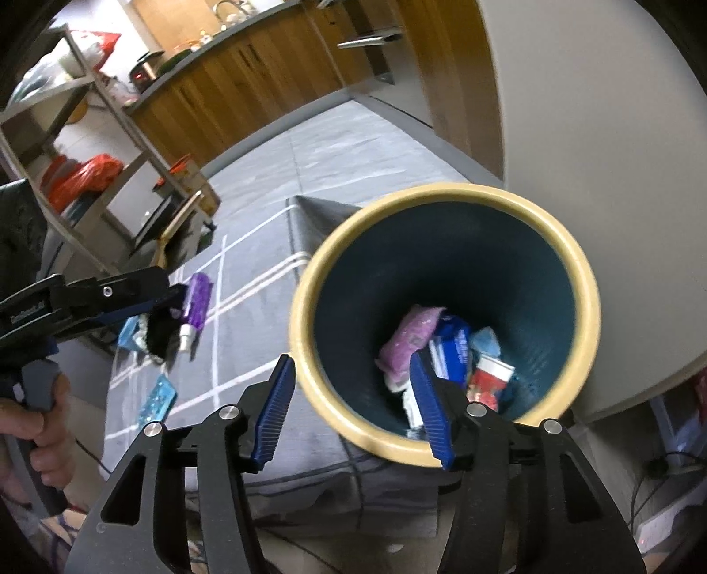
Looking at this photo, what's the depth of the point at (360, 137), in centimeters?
100.3
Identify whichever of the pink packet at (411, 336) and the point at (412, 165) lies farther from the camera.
point at (412, 165)
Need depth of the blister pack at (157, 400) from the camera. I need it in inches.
11.3
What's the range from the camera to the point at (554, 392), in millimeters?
129
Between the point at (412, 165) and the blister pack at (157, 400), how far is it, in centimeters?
85.2
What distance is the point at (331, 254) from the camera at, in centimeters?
26.8
